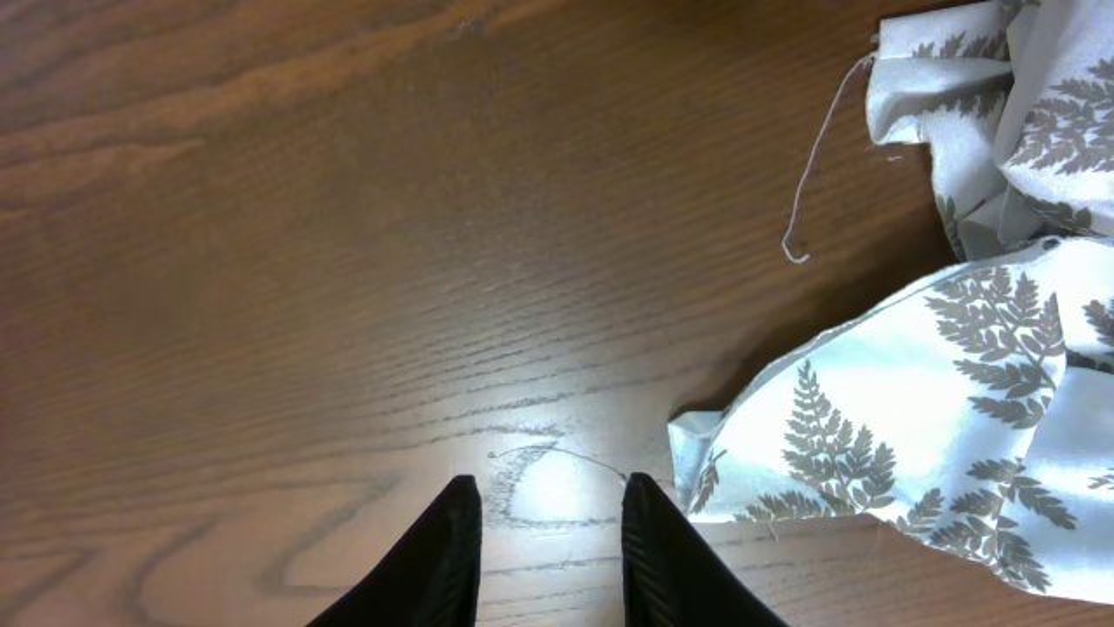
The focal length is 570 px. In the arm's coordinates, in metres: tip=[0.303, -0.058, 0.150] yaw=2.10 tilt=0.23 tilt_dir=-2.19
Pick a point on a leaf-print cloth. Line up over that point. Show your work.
Leaf-print cloth: at (926, 420)
Going straight down, the gripper lands at: (588, 310)
Offset right in the picture ~ 0.135 m
Offset up in the picture ~ -0.036 m
Picture right, in the arm's axes = (cos(yaw), sin(yaw)) = (cos(2.10), sin(2.10)) = (-0.505, 0.863)
Picture up, in the arm's axes = (-sin(yaw), cos(yaw)) = (-0.863, -0.505)
Move = offset right * picture right + offset up * picture up = 0.135 * (-0.505, 0.863) + (-0.036) * (-0.863, -0.505) = (-0.037, 0.135) m
Goal = tip + move = (0.303, -0.058) + (-0.037, 0.135) = (0.266, 0.077) m
Distance to move = sqrt((-0.037)**2 + 0.135**2) = 0.140 m
Lined up before moving (within 0.02 m)? 0.140 >= 0.02, so no
